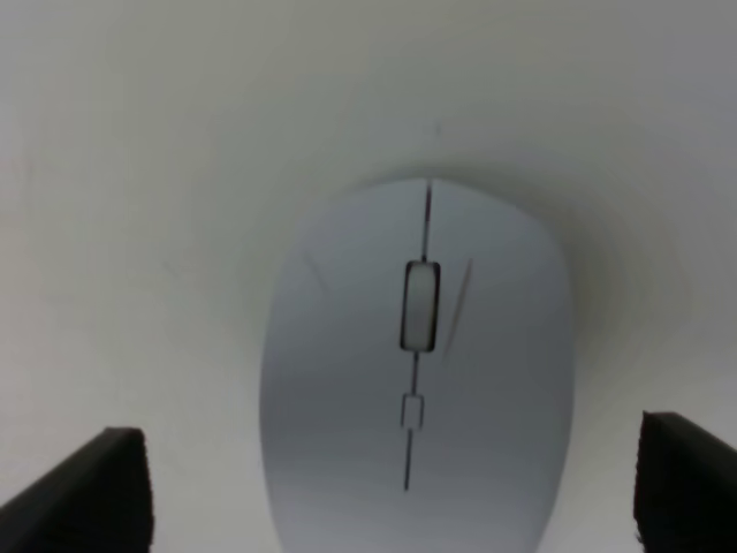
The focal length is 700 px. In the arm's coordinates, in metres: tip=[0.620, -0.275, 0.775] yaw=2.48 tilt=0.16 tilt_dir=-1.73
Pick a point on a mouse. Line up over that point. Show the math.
Mouse: pixel (416, 369)
Where the gripper would land: (387, 422)
Gap right in the image ≈ 0.005 m
Gap up in the image ≈ 0.010 m
Image right, in the arm's axes = (cos(yaw), sin(yaw)) = (cos(2.48), sin(2.48)) = (-0.789, 0.614)
Image up, in the arm's axes = (-sin(yaw), cos(yaw)) = (-0.614, -0.789)
Move = gap right · image right + gap up · image up = 0.005 · (-0.789, 0.614) + 0.010 · (-0.614, -0.789) = (-0.010, -0.005) m
New position = tip + move = (0.620, -0.275) + (-0.010, -0.005) = (0.610, -0.280) m
Length of the move = √((-0.010)² + (-0.005)²) = 0.011 m
Lined up to begin with (within 0.02 m)? 0.011 < 0.02, so yes
